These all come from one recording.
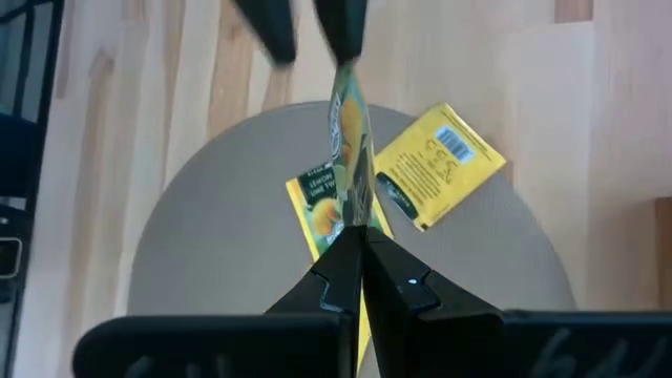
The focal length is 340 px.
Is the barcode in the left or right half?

Right.

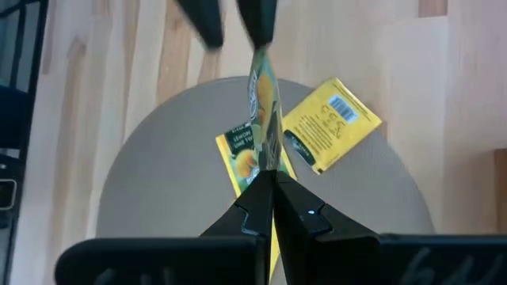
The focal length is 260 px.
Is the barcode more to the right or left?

Right.

